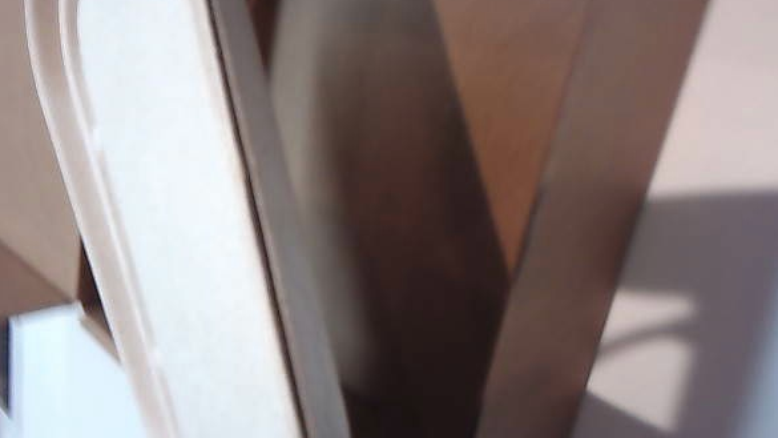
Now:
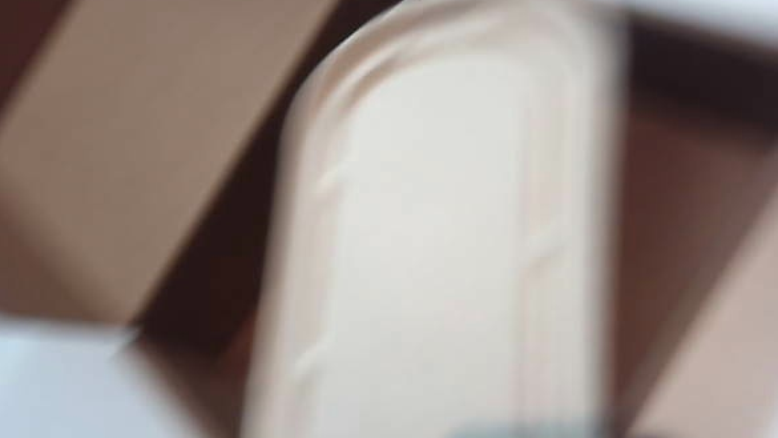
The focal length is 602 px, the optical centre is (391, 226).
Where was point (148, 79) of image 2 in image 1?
[17, 22]
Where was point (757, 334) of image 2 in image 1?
[767, 90]
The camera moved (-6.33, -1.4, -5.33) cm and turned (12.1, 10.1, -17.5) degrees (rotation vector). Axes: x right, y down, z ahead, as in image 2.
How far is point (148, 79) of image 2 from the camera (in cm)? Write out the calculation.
Same point in image 1: (17, 22)
Lens distortion: small
Without the rotation = (17, 22) rotated by (-12.1, -10.1, 17.5) degrees = (-45, 16)
Parallax in x = -45 - 148 = -193 px
Pixels from centre = -45 - 391 = -436 px
Depth = (focal length * move right - pixels from centre * move ahead) / parallax = (602 * (-6.33) - (-436) * (-5.33)) / (-193) = (-3810.66 - 2323.88) / (-193) = -6134.54 / (-193) = 31.8 cm
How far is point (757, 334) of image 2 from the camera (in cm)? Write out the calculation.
Same point in image 1: (767, 90)
Lens distortion: small
Without the rotation = (767, 90) rotated by (-12.1, -10.1, 17.5) degrees = (635, 316)
Parallax in x = 635 - 757 = -122 px
Pixels from centre = 635 - 391 = 244 px
Depth = (focal length * move right - pixels from centre * move ahead) / parallax = (602 * (-6.33) - 244 * (-5.33)) / (-122) = (-3810.66 - (-1300.52)) / (-122) = -2510.14 / (-122) = 20.6 cm
